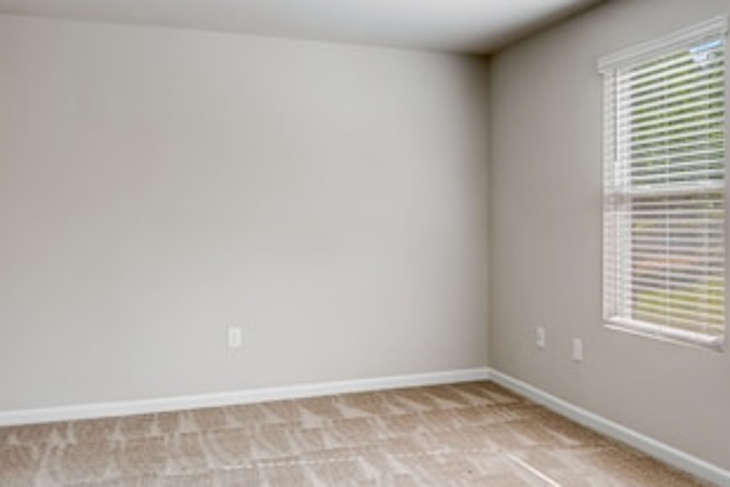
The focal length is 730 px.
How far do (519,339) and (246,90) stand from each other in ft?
8.27

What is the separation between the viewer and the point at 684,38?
3.36 metres

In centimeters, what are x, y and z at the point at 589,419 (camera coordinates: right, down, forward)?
(132, 103, 416)

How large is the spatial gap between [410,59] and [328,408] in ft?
8.23

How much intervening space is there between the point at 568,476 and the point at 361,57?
3.17 m

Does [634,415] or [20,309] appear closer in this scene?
[634,415]

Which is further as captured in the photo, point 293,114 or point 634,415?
point 293,114

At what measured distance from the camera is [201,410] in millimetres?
4840

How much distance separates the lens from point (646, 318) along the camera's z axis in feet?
12.4

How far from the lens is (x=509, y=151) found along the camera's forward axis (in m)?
5.14

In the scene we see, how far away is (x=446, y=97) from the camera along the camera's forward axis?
536 cm

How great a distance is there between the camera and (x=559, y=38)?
449 centimetres

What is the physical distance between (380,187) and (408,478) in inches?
92.5

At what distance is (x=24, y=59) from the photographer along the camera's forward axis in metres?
4.62

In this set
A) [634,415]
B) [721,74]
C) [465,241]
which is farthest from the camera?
[465,241]

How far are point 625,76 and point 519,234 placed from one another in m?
1.47

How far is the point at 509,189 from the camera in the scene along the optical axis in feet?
16.9

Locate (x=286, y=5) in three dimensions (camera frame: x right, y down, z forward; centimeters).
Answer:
(-43, -137, 427)

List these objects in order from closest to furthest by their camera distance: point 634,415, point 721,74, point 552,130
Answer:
point 721,74, point 634,415, point 552,130

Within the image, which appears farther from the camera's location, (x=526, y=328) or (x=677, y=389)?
(x=526, y=328)

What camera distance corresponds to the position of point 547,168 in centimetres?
465

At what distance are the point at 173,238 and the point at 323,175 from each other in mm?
1074

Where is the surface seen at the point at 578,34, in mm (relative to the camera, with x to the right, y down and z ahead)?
(1291, -1261, 4284)
